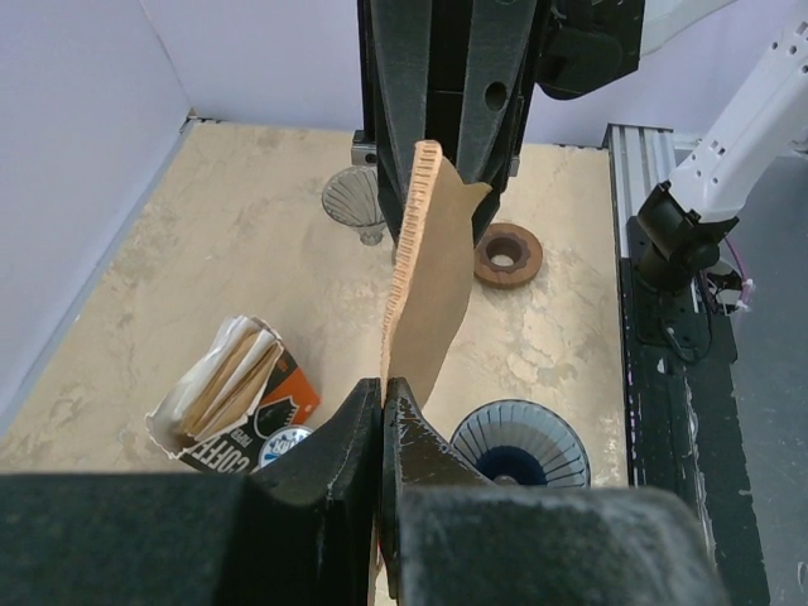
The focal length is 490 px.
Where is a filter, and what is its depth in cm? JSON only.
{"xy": [518, 442], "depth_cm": 37.8}
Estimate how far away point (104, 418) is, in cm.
57.3
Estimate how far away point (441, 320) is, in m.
0.166
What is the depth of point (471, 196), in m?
0.157
